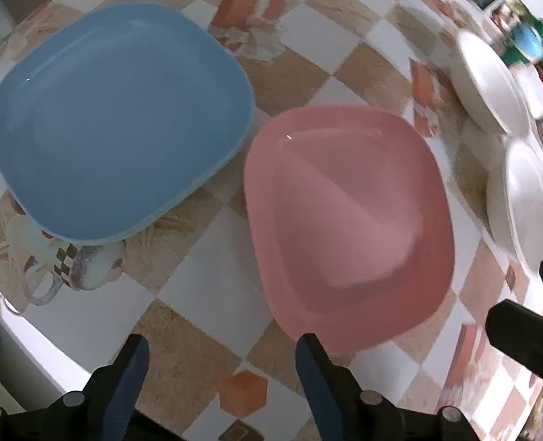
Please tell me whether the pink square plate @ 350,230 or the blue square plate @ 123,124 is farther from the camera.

pink square plate

